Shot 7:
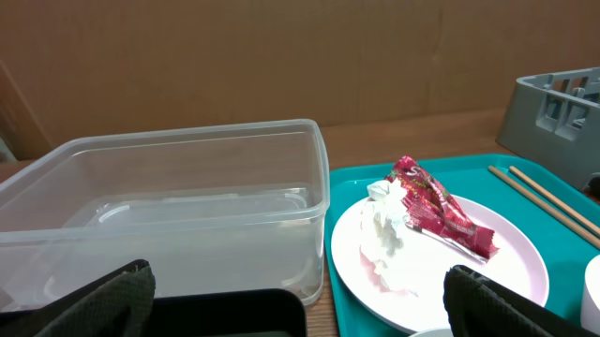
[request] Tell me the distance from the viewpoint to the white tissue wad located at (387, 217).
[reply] 28.8 cm
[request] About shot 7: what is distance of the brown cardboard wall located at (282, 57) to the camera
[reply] 55.2 cm
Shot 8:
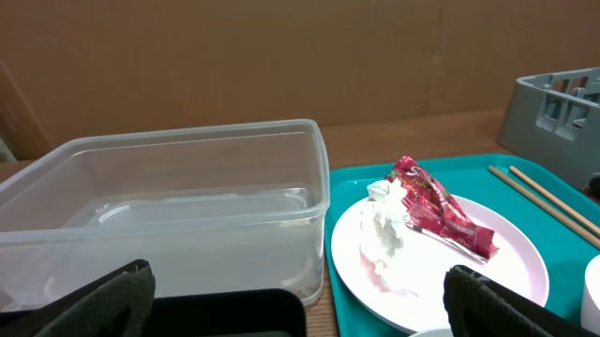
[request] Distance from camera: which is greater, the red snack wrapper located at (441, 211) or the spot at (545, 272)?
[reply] the red snack wrapper located at (441, 211)
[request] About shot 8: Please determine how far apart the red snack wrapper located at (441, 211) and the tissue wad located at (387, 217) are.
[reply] 7.6 cm
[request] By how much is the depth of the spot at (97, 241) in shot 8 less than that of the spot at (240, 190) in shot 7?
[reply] 18.8 cm
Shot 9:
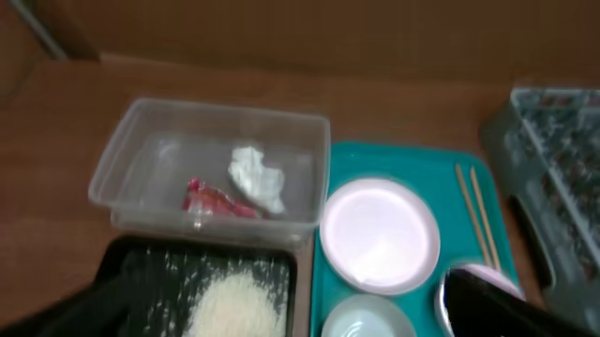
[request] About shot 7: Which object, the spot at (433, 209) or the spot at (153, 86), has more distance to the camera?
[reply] the spot at (153, 86)
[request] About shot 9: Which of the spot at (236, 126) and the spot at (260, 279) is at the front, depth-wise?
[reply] the spot at (260, 279)
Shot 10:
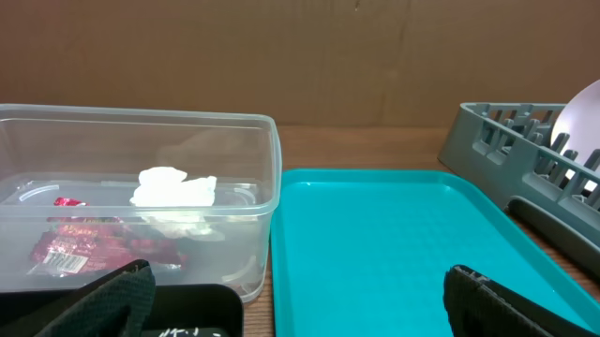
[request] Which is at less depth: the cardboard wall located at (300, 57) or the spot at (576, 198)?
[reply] the spot at (576, 198)
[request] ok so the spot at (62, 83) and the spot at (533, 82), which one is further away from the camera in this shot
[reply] the spot at (533, 82)
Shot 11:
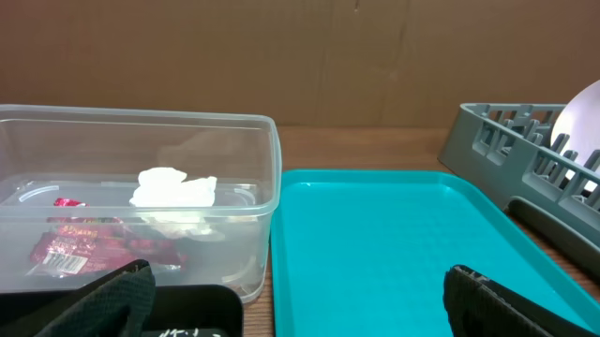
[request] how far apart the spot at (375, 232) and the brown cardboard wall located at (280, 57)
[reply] 36.3 cm
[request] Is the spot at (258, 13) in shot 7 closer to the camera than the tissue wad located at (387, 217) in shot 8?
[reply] no
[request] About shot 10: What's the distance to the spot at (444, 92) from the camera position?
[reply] 64.6 cm
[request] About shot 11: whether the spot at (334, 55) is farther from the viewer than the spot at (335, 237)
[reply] yes
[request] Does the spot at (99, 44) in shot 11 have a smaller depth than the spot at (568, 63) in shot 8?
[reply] yes
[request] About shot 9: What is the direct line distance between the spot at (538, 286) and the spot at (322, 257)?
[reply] 33.4 cm
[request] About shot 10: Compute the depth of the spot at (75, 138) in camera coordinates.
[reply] 35.7 cm
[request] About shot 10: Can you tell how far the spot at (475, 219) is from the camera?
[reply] 40.0 cm
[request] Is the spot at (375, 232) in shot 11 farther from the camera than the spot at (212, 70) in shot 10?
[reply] no
